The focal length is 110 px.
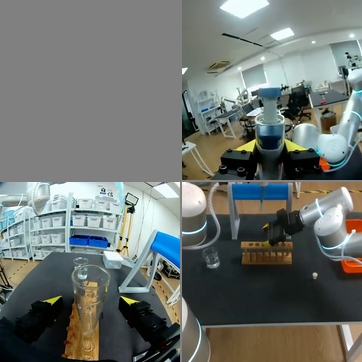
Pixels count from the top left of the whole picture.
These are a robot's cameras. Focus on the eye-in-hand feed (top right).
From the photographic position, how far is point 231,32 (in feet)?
6.663

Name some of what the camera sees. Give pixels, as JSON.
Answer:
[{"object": "pipette", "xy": [269, 140]}]

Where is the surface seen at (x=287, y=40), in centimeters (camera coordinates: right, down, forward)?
(56.0, -177.5, 352.1)

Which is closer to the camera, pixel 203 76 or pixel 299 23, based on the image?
pixel 299 23

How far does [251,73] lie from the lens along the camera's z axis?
6164 mm

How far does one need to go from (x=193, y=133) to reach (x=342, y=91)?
7.771 meters

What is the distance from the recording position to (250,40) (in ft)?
9.030

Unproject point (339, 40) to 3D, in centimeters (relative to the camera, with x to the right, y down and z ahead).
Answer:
(319.5, -240.9, 397.7)

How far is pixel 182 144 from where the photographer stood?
124.2 cm

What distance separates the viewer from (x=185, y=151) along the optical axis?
3.308 ft

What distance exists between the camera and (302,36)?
3310 mm

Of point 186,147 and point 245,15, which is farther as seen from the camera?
point 245,15

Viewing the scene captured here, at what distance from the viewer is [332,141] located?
0.891ft

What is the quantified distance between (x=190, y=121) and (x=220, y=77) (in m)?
2.956

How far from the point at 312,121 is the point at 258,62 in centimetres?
396.2

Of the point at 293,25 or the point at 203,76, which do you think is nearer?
the point at 293,25

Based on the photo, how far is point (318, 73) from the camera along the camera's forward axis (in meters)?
4.783

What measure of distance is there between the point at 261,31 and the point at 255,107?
4052 millimetres
